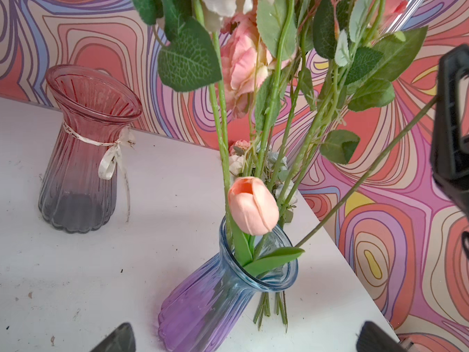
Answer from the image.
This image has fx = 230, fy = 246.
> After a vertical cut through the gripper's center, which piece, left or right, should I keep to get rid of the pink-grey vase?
Right
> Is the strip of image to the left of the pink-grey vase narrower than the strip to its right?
Yes
